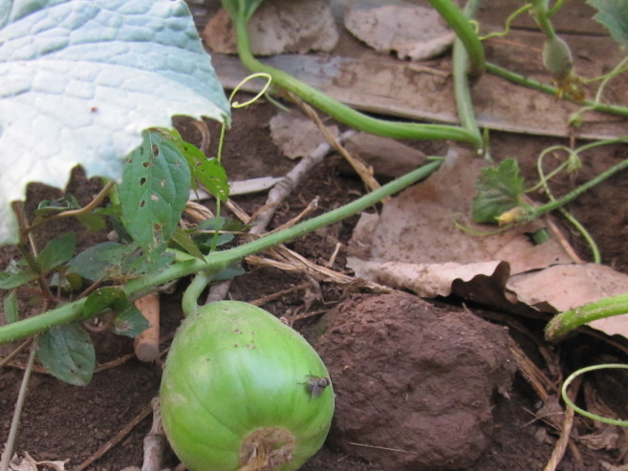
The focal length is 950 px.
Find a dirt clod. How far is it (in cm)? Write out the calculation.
Position in the image: (414, 382)
Edges: (323, 335), (492, 421)
Apparent span = sqrt((492 - 323)^2 + (421 - 335)^2) = 190 px
True span: about 8.7 cm
Distance from the camera = focal length * true span / apparent span = 950 * 8.7 / 190 = 43.5 cm
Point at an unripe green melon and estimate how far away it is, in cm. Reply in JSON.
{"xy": [244, 396], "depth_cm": 39.3}
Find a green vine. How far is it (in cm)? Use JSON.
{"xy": [159, 277], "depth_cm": 44.3}
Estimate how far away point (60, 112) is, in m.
0.331
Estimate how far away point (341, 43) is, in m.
0.634
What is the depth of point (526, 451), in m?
0.453
